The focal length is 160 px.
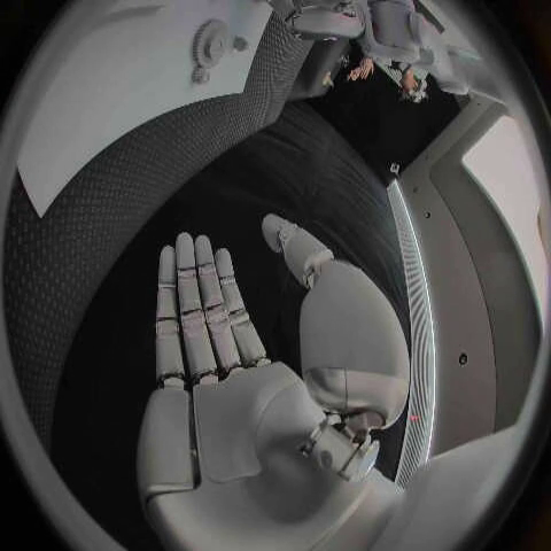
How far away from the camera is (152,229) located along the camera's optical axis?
0.778 ft

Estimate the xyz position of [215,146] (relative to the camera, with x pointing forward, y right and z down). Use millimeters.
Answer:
(319, -139, -255)

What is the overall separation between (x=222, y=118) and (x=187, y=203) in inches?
6.85

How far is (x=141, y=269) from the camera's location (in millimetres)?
213

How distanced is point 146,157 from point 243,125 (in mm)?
340

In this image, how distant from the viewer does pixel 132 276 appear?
0.201 m

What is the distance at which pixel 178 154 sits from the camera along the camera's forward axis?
0.218 m

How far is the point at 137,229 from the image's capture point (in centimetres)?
21.0

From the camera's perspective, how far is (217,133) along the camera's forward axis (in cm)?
29.3

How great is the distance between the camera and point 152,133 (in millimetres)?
139

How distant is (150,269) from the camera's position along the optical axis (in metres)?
0.224

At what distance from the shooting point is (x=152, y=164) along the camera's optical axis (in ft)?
0.564

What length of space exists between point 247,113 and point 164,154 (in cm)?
28.8

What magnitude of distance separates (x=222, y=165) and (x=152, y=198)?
23.3 centimetres

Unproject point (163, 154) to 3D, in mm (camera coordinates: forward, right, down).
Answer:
(183, -172, -154)

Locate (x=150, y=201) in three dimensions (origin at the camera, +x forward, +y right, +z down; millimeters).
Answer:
(214, -213, -104)
